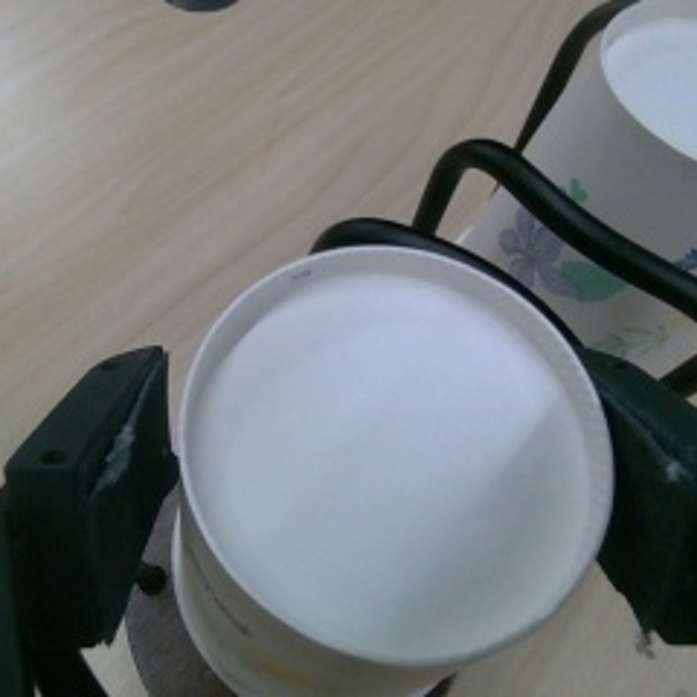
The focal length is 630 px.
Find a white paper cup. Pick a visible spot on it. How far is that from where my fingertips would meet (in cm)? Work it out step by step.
Where the fingertips would meet: at (354, 384), depth ≈ 11.2 cm
White paper cup: at (396, 454), depth ≈ 8.2 cm
Ahead = object depth - fingertip depth = 8.2 - 11.2 = -3.0 cm
Right of the fingertips ≈ 0.3 cm
Down from the fingertips ≈ 0.7 cm
Straight-line distance = √(ahead² + right² + down²) = √((-3.0)² + 0.3² + 0.7²) = 3.1 cm
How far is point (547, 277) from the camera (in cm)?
14.4
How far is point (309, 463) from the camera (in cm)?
8.1
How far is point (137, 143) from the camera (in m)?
0.290
